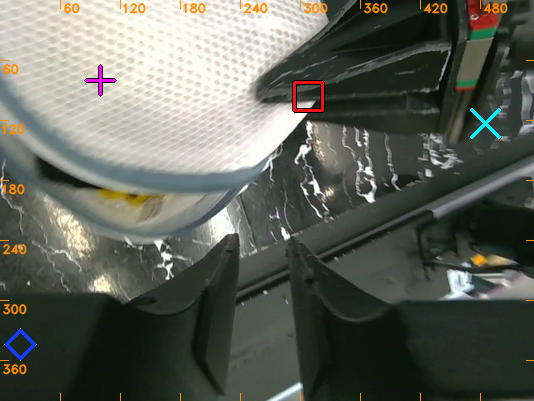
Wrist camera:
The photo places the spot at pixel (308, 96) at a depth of 14.5 cm.
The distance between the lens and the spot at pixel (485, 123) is 39.8 cm.
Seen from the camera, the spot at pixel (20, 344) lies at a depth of 3.1 cm.
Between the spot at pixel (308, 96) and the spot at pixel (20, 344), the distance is 13.6 cm.
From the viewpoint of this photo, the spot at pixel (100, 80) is 12.7 cm away.
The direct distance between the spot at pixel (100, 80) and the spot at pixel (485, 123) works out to 43.4 cm.
